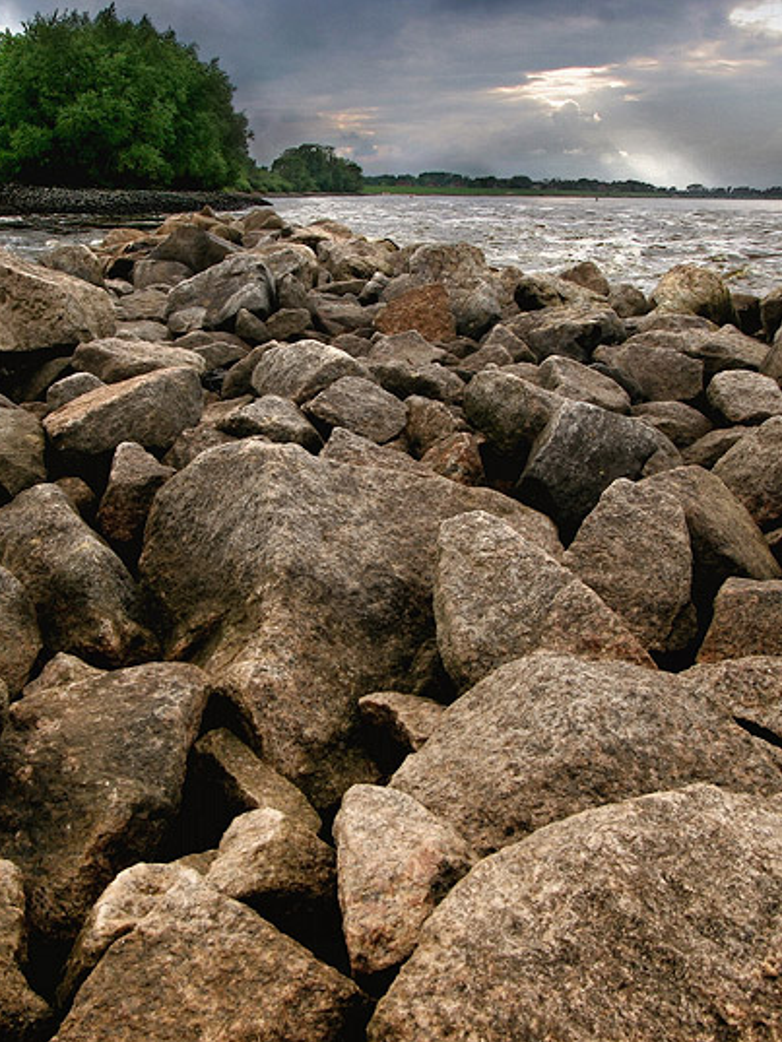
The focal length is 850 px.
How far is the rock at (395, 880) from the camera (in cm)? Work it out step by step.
Endpoints: (375, 785), (375, 976)
Actual size ≈ 35.2 cm
Apparent size = 976 − 785 = 191 px
Distance = focal length × actual size ÷ apparent size = 850 × 35.2 ÷ 191 = 156.6 cm
